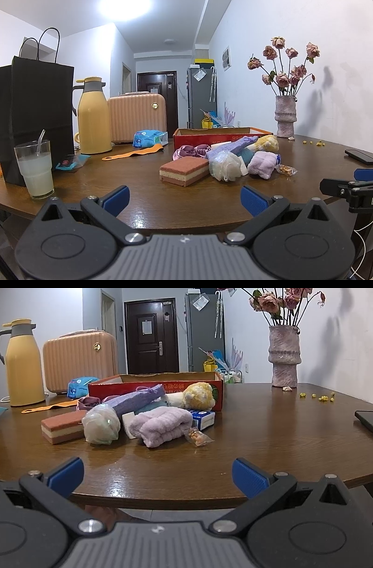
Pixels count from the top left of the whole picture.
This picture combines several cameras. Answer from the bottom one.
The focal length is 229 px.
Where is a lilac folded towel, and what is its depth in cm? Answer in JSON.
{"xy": [163, 422], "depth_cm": 33.2}
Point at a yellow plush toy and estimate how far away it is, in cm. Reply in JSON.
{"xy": [198, 396], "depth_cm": 41.0}
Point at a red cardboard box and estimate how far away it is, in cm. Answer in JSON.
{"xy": [158, 385], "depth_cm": 42.3}
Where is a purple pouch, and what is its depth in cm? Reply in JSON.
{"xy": [138, 399], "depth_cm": 39.8}
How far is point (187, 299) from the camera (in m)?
3.183
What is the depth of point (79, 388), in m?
0.764
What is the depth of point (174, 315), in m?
4.871
